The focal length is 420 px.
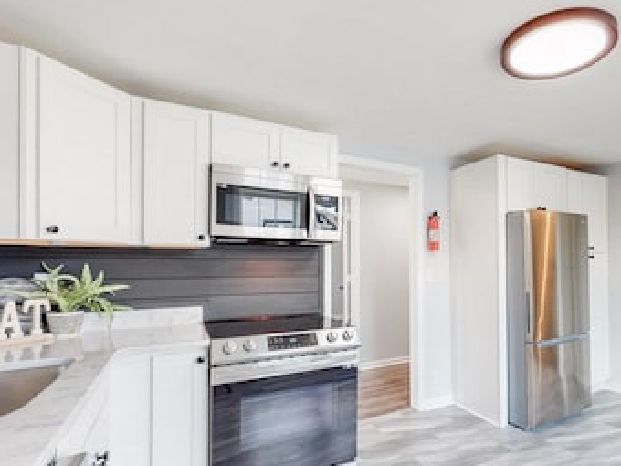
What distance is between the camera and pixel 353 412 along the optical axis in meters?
2.25

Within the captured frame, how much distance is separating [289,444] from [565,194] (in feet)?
9.80

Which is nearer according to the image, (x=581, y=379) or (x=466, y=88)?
(x=466, y=88)

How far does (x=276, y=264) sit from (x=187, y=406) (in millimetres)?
1130

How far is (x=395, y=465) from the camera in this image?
2.44 meters

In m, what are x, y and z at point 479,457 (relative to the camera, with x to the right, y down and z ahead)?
(1.09, 1.45, 2.42)

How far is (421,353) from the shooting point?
10.9ft

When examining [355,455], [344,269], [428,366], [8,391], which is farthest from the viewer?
[344,269]

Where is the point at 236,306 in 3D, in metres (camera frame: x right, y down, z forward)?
(-0.42, 0.48, 2.83)

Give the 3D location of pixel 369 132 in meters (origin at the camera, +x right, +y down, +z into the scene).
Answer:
(0.47, -0.72, 3.02)

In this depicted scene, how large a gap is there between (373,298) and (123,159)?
10.9 ft

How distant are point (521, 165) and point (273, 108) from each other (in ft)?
6.40

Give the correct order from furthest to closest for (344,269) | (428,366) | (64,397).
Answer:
(344,269) → (428,366) → (64,397)

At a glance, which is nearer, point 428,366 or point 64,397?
point 64,397

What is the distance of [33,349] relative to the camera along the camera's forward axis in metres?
2.01

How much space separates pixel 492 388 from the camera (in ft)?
9.78

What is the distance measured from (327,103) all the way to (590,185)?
2659mm

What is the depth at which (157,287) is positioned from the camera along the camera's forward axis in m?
2.68

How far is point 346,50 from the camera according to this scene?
1.97 metres

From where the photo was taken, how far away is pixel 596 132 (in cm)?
274

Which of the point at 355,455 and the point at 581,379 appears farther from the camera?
the point at 581,379

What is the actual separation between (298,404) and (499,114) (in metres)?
2.13

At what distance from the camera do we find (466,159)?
11.8ft
